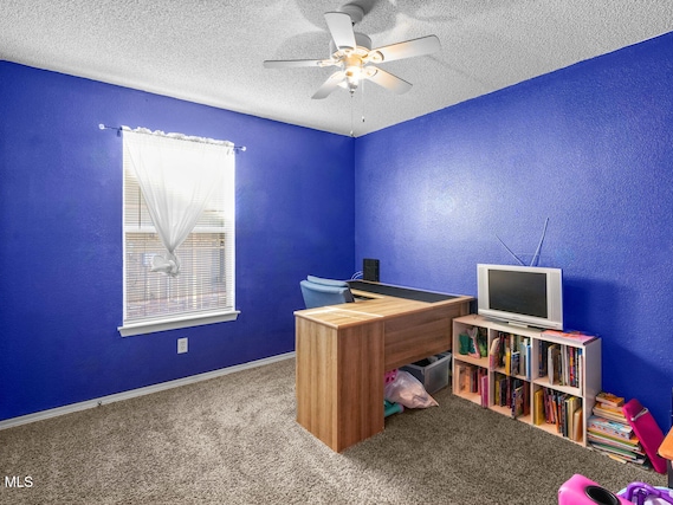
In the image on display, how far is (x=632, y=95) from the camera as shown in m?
2.40

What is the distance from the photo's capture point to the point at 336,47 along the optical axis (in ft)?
6.45

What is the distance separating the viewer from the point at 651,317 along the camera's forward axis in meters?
2.35

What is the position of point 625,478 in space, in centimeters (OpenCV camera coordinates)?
(154, 121, 203)

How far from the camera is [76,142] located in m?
2.69

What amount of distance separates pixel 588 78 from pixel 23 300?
417 centimetres

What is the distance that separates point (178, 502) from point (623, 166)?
3.24m

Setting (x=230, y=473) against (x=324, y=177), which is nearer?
(x=230, y=473)

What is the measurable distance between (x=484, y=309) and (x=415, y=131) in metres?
1.88

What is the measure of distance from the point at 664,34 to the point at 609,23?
1.49 feet

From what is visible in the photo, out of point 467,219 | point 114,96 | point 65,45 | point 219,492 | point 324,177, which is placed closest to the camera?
point 219,492

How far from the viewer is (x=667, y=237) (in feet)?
7.51

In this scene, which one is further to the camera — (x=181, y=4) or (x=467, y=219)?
(x=467, y=219)

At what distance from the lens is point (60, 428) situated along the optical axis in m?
2.45

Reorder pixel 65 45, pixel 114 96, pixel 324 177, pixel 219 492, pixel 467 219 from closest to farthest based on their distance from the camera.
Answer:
pixel 219 492 → pixel 65 45 → pixel 114 96 → pixel 467 219 → pixel 324 177

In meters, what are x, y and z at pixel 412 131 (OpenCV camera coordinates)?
(0.77, -1.23, 3.80)

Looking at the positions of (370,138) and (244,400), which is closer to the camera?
(244,400)

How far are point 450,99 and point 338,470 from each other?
3008mm

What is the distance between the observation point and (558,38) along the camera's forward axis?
7.49 ft

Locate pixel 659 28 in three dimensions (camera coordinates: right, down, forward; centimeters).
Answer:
(188, -131, 221)

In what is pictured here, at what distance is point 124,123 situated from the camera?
2.91 meters

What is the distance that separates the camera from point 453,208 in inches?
137

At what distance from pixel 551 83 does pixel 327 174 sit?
227 centimetres
